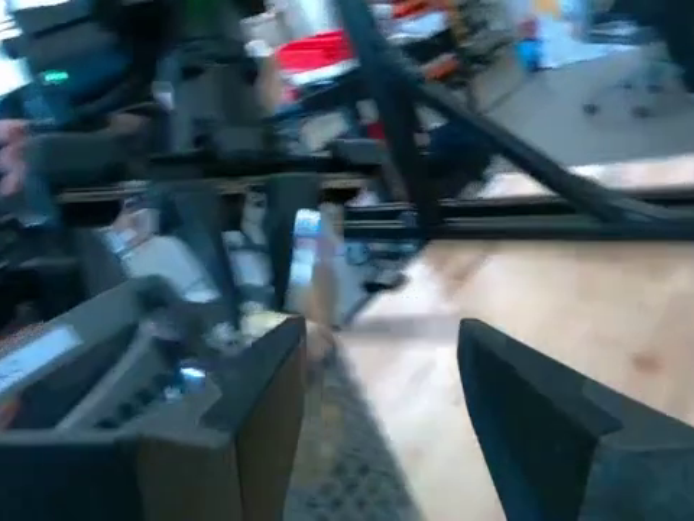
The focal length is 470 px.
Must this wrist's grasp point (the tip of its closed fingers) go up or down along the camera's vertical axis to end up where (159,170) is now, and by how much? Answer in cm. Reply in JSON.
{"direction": "up", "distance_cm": 6.3}

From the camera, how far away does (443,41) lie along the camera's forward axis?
6.690ft

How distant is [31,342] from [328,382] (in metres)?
0.145

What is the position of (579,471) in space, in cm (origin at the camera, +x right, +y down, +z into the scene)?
(3.1, 2.8, 6.3)

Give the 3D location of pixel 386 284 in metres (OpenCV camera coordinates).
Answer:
(0.047, 0.028, 0.566)

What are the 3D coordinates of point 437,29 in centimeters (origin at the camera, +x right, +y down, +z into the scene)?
(39.9, -102.0, 206.2)

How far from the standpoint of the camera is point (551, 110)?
3137mm

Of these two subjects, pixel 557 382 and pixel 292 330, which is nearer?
pixel 557 382

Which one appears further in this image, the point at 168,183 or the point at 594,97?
the point at 594,97

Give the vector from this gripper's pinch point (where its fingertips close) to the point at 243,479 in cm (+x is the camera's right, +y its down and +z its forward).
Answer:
(-2.2, 1.0, -5.0)

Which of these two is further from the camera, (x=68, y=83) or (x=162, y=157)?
(x=68, y=83)

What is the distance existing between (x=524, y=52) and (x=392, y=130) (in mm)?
3882

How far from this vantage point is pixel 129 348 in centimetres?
25.3

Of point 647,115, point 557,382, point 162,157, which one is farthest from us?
point 647,115

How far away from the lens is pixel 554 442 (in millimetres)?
68

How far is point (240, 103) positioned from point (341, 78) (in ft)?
4.977

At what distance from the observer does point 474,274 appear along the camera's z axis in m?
0.511

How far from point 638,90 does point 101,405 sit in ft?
10.886

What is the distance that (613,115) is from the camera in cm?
264.0

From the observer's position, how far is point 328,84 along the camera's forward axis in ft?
5.437

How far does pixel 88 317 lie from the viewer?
23.8 centimetres

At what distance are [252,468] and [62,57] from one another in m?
0.288

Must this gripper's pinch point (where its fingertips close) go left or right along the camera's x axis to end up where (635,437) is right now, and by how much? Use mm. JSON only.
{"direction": "right", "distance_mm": 26}

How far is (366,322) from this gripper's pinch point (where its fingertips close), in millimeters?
409

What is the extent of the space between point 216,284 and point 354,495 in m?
0.134

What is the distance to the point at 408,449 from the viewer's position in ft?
1.116

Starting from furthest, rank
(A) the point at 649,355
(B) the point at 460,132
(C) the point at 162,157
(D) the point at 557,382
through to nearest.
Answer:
(B) the point at 460,132, (A) the point at 649,355, (C) the point at 162,157, (D) the point at 557,382
